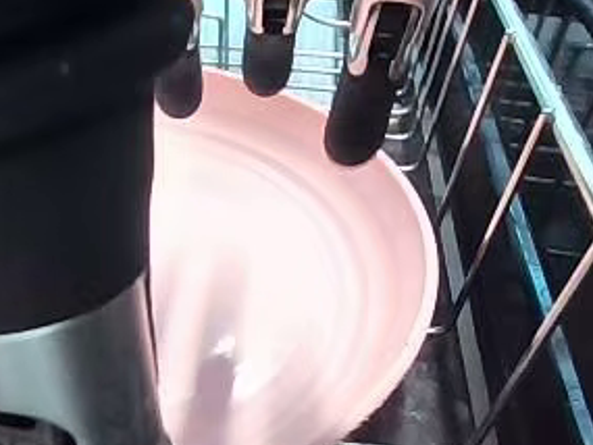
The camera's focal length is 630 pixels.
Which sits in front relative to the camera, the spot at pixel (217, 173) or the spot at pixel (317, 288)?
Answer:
The spot at pixel (317, 288), I think.
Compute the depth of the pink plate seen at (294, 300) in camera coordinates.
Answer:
I'd estimate 7.1 inches.
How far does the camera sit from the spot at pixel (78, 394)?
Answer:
It's roughly 2.6 inches from the lens.
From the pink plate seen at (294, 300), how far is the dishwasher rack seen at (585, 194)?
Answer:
Roughly 2.9 inches in a straight line.
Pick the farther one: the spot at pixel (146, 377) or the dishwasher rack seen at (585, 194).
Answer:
The dishwasher rack seen at (585, 194) is further.
